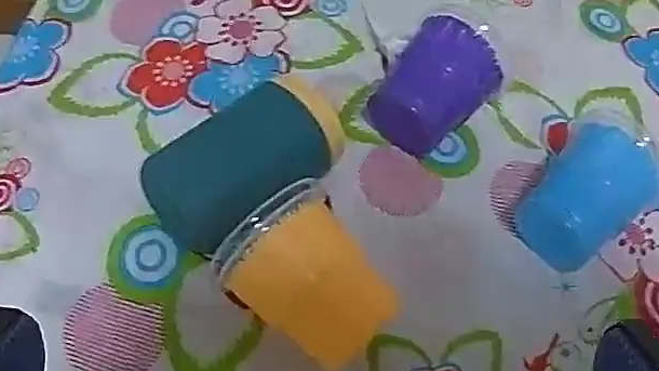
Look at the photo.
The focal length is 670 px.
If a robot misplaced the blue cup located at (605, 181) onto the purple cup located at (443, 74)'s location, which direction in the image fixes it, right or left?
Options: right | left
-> right
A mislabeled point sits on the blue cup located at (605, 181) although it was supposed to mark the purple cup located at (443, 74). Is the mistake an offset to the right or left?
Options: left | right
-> right
